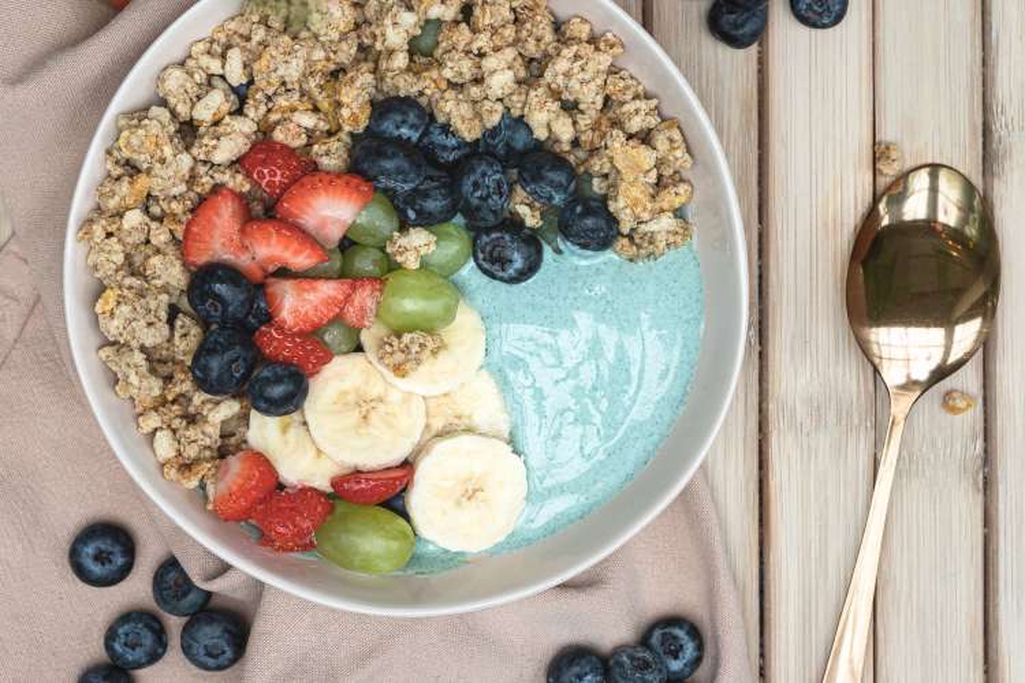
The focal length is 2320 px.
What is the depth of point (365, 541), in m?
0.60
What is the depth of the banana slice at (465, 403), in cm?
60.9
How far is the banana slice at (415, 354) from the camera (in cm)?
60.1
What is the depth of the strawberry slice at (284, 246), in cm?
58.5
